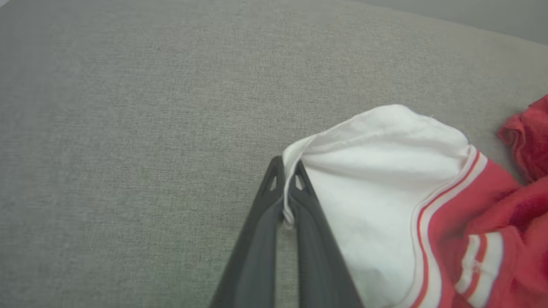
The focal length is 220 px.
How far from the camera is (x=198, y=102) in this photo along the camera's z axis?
0.183 m

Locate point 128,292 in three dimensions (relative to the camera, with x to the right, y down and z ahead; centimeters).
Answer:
(-8.8, 8.4, 13.1)

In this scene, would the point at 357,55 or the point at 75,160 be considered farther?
the point at 357,55

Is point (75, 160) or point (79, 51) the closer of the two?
point (75, 160)

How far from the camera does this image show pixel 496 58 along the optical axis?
0.902 ft

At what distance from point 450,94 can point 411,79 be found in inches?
1.79

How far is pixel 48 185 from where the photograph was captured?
0.146 m

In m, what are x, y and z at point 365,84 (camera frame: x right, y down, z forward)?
(0.091, -0.070, 0.213)

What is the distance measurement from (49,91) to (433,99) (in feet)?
1.174

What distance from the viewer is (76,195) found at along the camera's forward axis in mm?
146

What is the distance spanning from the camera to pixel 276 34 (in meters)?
0.231

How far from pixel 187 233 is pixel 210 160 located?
2.06 inches

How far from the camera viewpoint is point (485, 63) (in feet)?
0.863

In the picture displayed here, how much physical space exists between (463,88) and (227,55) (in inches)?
10.19

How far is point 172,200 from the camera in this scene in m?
0.151

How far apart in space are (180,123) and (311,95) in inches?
4.59

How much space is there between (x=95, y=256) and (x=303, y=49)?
24.4 cm

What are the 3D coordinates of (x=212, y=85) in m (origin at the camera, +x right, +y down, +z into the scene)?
(-0.054, -0.061, 0.192)

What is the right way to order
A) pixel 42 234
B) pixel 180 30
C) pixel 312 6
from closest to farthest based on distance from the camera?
pixel 42 234, pixel 180 30, pixel 312 6

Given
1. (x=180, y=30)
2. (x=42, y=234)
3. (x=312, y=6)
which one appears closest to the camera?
(x=42, y=234)

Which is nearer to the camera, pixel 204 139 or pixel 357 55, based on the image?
pixel 204 139

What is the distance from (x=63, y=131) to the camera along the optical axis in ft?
0.534

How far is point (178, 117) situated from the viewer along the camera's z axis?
17.5 centimetres
